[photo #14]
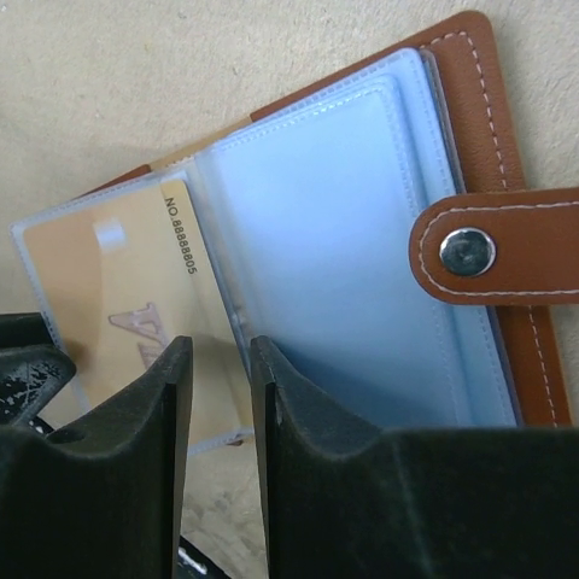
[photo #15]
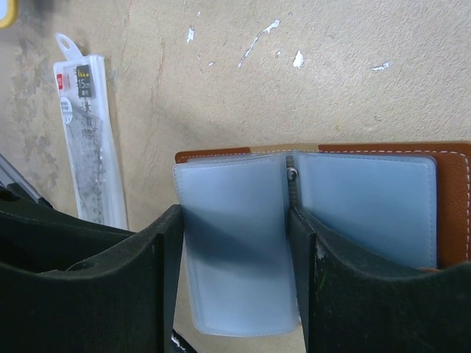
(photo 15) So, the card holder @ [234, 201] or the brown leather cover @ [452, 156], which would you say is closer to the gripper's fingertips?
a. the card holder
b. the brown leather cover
a

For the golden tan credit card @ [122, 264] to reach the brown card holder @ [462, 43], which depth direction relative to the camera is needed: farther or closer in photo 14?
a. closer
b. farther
a

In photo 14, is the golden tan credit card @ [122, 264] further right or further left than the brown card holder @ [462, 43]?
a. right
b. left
b

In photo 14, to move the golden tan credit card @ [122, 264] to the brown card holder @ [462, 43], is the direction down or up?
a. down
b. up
b

